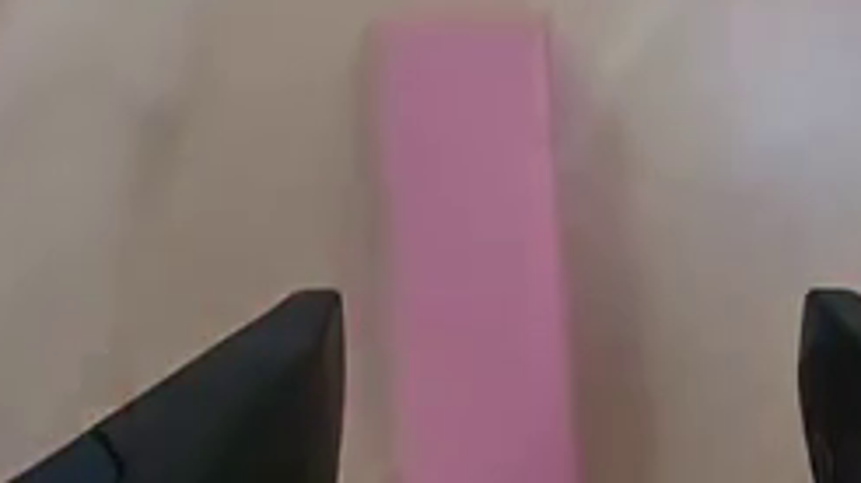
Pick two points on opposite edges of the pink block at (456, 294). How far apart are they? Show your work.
Physical size ≈ 2.5 cm
Opposite edges: (388, 299), (566, 288)
Size in pixels = √((566 − 388)² + (299 − 288)²) = 178 px
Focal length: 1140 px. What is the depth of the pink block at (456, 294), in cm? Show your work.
Depth = focal length × physical size / size in pixels = 1140 × 2.5 / 178 = 16.0 cm
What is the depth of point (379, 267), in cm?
16.9
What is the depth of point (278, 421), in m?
0.079
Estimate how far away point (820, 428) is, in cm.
10.0
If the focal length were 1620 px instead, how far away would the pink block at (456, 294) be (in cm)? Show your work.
Depth = focal length × physical size / size in pixels = 1620 × 2.5 / 178 = 22.8 cm
